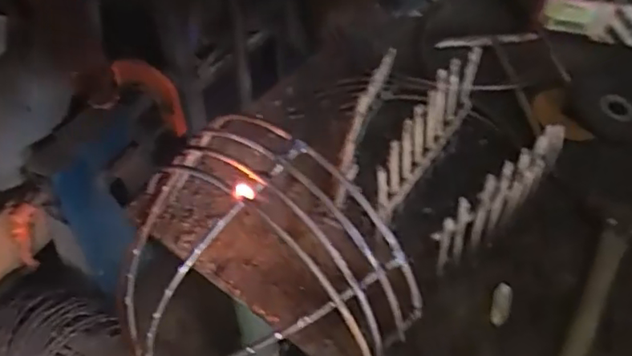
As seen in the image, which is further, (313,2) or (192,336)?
(313,2)

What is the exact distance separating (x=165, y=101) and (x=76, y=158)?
0.24 metres

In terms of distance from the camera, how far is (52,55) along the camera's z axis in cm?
134.6

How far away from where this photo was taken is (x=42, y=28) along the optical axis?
1304mm

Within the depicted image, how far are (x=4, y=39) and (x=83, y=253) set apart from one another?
21.34 inches

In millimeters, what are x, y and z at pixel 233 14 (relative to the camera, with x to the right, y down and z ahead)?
(-218, -434, 1541)

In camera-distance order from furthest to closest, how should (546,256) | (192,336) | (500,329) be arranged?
(192,336) → (546,256) → (500,329)

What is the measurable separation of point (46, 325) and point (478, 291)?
1.15 m

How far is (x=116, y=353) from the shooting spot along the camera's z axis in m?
1.36

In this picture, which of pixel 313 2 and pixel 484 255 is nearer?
pixel 484 255

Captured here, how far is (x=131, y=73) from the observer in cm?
134.4

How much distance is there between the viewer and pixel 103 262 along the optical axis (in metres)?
1.39

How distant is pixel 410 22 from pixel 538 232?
1.036 feet

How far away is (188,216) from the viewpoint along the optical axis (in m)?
0.53

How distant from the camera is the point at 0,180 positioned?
1375 mm

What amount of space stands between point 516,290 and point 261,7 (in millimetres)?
1315

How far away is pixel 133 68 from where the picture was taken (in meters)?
1.34

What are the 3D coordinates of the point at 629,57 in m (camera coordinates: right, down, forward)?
(0.370, -0.143, 0.688)

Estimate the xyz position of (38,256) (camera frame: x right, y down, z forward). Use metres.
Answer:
(-0.707, 0.201, 1.484)

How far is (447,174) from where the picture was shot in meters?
0.59

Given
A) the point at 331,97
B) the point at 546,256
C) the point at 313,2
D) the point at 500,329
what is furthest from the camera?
the point at 313,2

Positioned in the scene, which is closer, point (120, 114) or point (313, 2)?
point (120, 114)

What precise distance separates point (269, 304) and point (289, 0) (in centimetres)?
131.4
